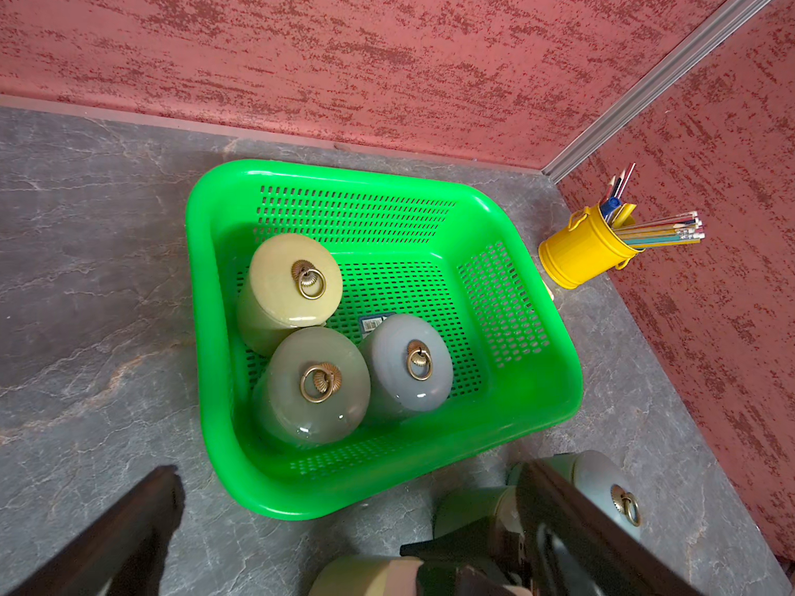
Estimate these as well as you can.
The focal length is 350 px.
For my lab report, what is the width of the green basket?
Around 26.8cm.
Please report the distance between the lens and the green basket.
Around 49.4cm.
